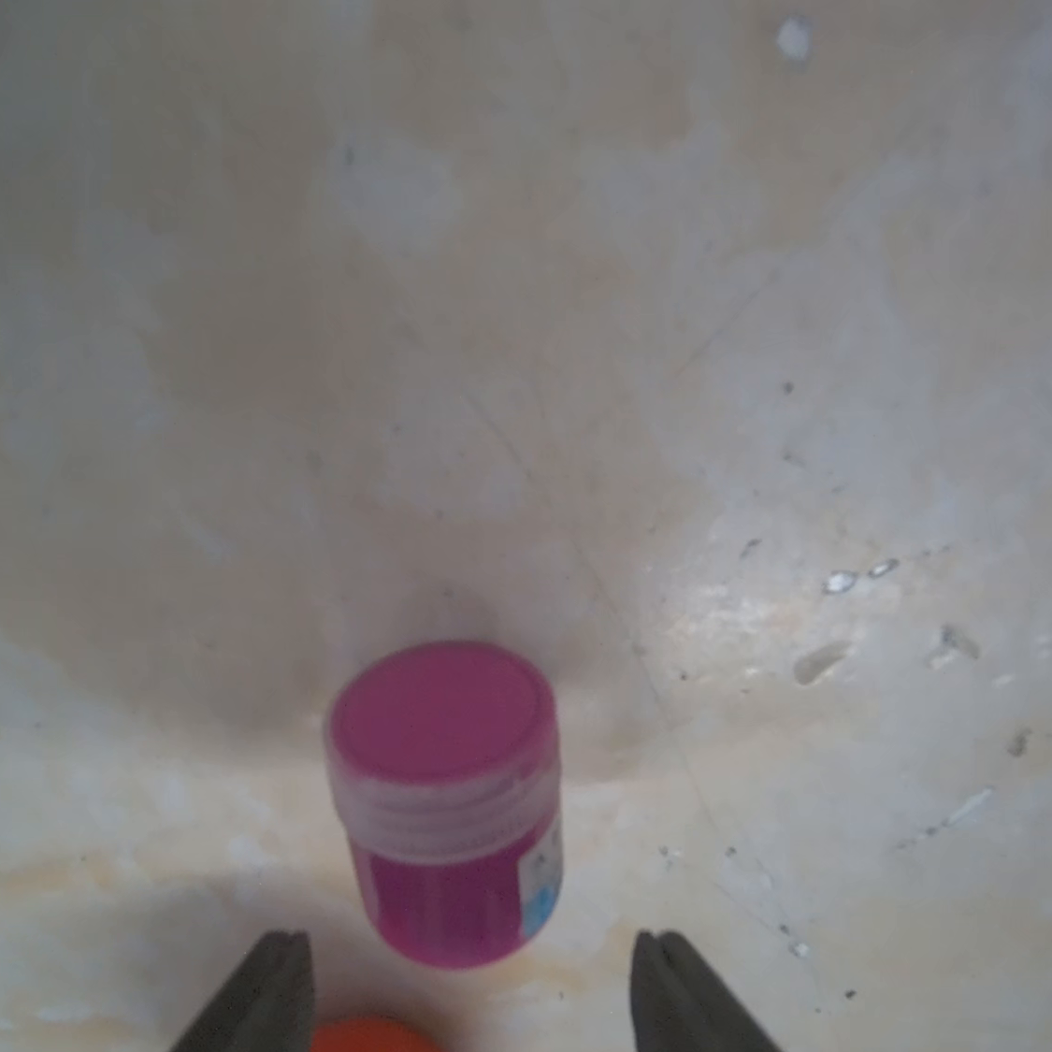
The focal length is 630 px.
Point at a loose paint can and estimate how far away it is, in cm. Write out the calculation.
Pixel: (448, 805)
Endpoints: (338, 818), (560, 792)
Size in the image = sqrt((560 - 338)^2 + (818 - 792)^2) = 224 px
Physical size: about 3.0 cm
Distance = focal length * physical size / size in the image = 630 * 3.0 / 224 = 8.4 cm
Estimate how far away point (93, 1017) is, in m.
0.153
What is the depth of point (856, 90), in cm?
6.9
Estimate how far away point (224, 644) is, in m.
0.105
